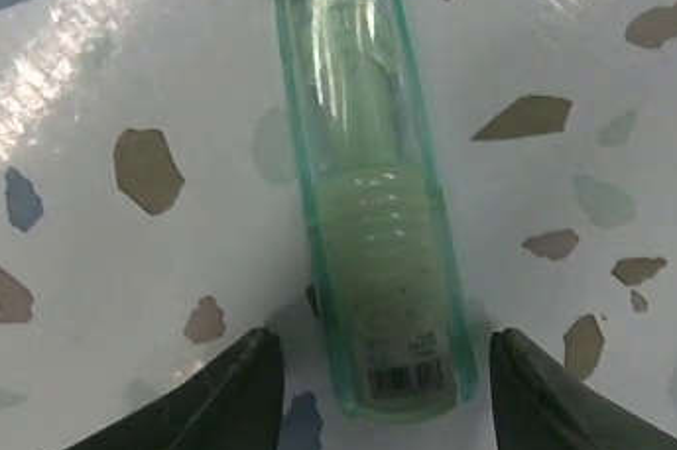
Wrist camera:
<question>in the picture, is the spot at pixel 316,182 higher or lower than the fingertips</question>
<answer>higher</answer>
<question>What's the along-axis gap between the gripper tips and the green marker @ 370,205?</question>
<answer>approx. 0.4 inches</answer>
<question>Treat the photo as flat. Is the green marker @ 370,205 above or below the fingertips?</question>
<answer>above</answer>
